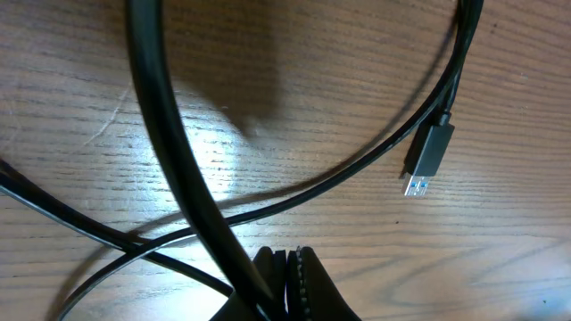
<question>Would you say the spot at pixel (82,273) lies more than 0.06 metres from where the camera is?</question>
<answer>Yes</answer>
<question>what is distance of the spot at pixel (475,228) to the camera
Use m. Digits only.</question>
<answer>0.208</answer>
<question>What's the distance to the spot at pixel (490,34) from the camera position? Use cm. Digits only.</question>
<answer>12.2</answer>
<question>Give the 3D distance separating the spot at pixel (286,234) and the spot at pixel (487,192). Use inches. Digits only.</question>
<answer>5.3</answer>
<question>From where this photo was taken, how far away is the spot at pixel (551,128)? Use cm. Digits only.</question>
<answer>17.0</answer>
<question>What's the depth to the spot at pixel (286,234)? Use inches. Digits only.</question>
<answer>6.0</answer>
